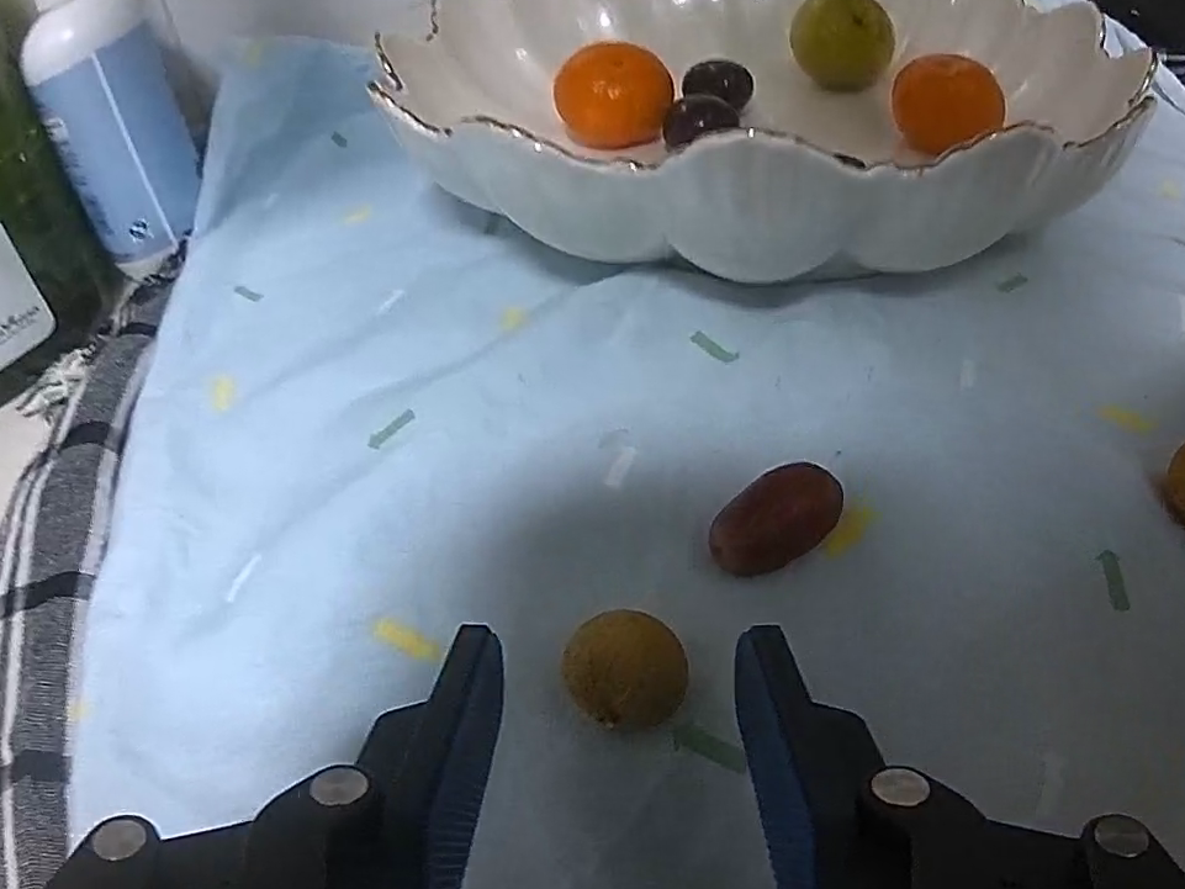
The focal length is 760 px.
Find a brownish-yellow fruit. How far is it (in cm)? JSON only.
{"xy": [623, 668], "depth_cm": 12.9}
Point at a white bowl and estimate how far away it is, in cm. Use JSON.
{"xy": [814, 190], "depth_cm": 15.4}
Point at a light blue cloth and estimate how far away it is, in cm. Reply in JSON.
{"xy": [403, 418], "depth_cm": 19.6}
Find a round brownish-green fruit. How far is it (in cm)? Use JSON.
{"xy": [842, 33], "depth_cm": 28.3}
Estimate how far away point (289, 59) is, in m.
0.295
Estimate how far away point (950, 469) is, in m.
0.168
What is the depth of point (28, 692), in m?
0.147
